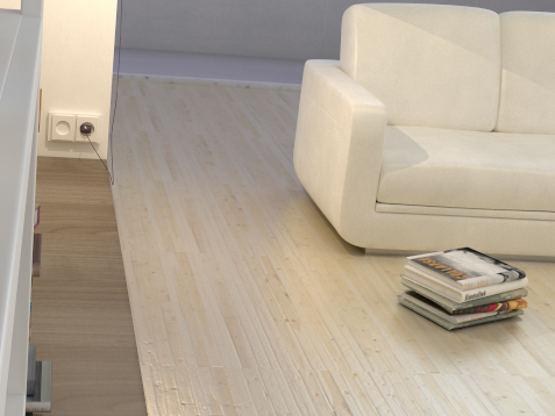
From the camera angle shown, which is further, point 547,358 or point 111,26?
point 111,26

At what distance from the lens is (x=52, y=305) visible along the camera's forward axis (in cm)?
266

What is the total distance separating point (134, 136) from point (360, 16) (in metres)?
1.48

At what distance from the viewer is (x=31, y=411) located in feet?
6.55

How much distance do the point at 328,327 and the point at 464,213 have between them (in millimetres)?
926

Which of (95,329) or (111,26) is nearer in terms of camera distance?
(95,329)

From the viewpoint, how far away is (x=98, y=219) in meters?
3.37

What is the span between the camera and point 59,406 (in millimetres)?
2165

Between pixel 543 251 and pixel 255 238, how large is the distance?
1.07 meters

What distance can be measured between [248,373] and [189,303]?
478 mm

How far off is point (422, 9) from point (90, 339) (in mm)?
2369

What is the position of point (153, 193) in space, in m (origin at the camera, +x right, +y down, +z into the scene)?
(-0.52, -0.06, 4.28)

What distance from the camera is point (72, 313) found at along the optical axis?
263 cm

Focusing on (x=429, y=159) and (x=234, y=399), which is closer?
(x=234, y=399)

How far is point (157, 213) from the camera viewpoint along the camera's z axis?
13.2 feet

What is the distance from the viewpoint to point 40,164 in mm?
3918

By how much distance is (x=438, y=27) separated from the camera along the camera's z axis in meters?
4.29

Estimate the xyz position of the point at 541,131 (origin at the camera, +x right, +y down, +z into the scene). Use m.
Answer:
(1.09, -0.32, 4.40)

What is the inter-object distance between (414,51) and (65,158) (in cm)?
147

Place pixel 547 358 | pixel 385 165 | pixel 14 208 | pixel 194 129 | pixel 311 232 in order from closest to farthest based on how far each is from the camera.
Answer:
pixel 14 208, pixel 547 358, pixel 385 165, pixel 311 232, pixel 194 129

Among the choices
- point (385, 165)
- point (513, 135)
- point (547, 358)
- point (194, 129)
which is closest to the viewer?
point (547, 358)

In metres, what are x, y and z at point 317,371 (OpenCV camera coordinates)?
(0.11, 0.45, 2.86)

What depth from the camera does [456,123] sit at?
431 centimetres
